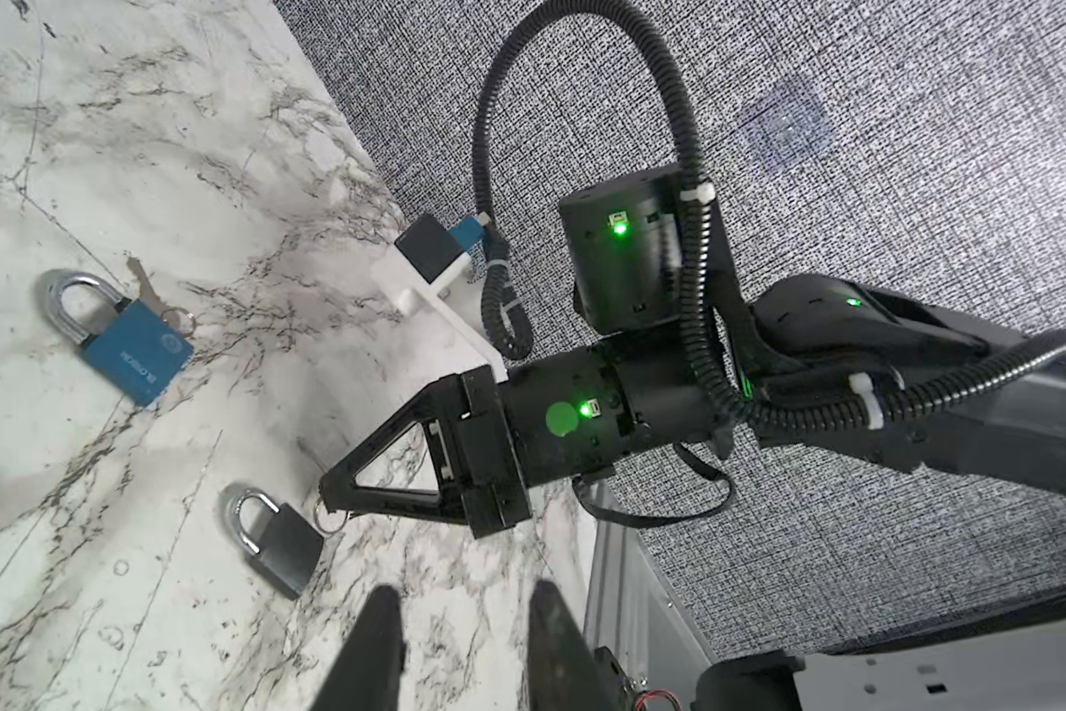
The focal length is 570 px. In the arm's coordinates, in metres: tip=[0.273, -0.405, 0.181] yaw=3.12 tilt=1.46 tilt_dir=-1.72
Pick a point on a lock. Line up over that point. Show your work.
Lock: pixel (142, 353)
Where the gripper would land: (456, 619)
Gap right in the picture ≈ -0.031 m
Gap up in the picture ≈ 0.144 m
Picture right, in the arm's axes = (cos(yaw), sin(yaw)) = (cos(3.12), sin(3.12)) = (-1.000, 0.022)
Picture up, in the arm's axes = (-sin(yaw), cos(yaw)) = (-0.022, -1.000)
Move = gap right * picture right + gap up * picture up = -0.031 * (-1.000, 0.022) + 0.144 * (-0.022, -1.000) = (0.028, -0.145) m
New position = tip + move = (0.273, -0.405) + (0.028, -0.145) = (0.301, -0.550) m
Length of the move = sqrt(0.028^2 + (-0.145)^2) = 0.148 m
Lined up before moving (within 0.02 m)? 0.148 >= 0.02, so no
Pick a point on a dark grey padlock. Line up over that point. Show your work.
Dark grey padlock: pixel (288, 546)
Where the gripper would land: (456, 619)
Gap right in the picture ≈ 0.071 m (as if seen from straight overhead; perspective puts the point's pixel left of the landing spot)
Gap up in the picture ≈ 0.107 m
Picture right, in the arm's axes = (cos(yaw), sin(yaw)) = (cos(3.12), sin(3.12)) = (-1.000, 0.022)
Picture up, in the arm's axes = (-sin(yaw), cos(yaw)) = (-0.022, -1.000)
Move = gap right * picture right + gap up * picture up = 0.071 * (-1.000, 0.022) + 0.107 * (-0.022, -1.000) = (-0.073, -0.105) m
New position = tip + move = (0.273, -0.405) + (-0.073, -0.105) = (0.200, -0.510) m
Length of the move = sqrt((-0.073)^2 + (-0.105)^2) = 0.128 m
Lined up before moving (within 0.02 m)? 0.128 >= 0.02, so no
